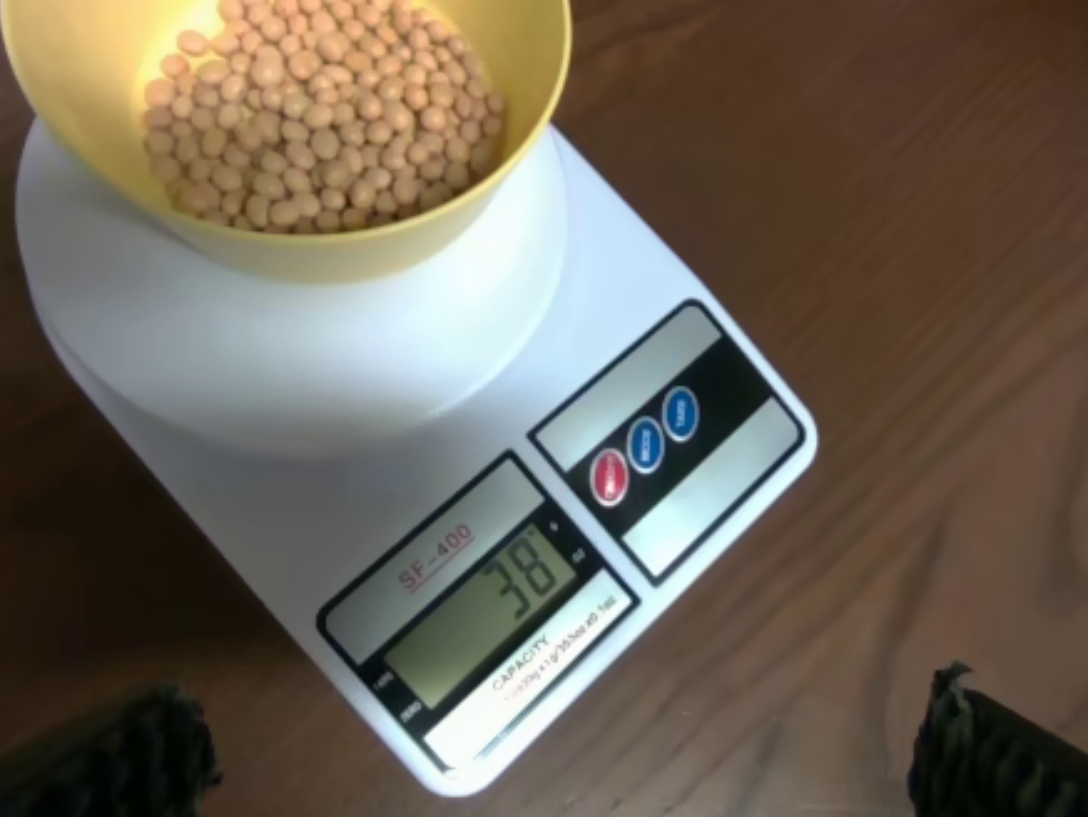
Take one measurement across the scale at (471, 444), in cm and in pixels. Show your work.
Actual span: about 15.0 cm
Edges: (192, 516), (589, 165)
Span in the image = sqrt((589 - 192)^2 + (516 - 165)^2) = 530 px
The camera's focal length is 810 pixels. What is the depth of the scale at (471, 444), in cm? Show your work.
Depth = focal length * actual span / span in the image = 810 * 15.0 / 530 = 22.9 cm
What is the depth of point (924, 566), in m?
0.253
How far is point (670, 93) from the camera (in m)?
0.286
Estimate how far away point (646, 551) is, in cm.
22.4
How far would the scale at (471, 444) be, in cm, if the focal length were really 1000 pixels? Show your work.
Depth = focal length * actual span / span in the image = 1000 * 15.0 / 530 = 28.3 cm
